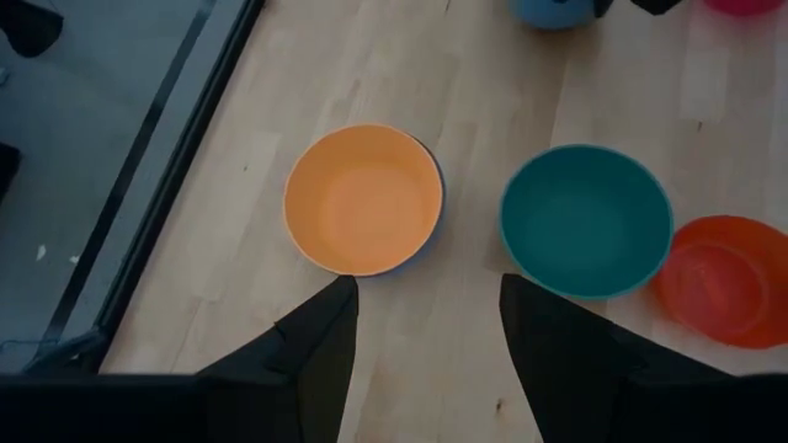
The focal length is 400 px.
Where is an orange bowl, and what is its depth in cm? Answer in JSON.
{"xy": [365, 186], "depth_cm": 44.7}
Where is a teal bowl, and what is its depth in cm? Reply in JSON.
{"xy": [586, 214], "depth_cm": 41.3}
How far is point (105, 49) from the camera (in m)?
1.854
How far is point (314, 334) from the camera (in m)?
0.070
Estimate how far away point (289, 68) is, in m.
0.586
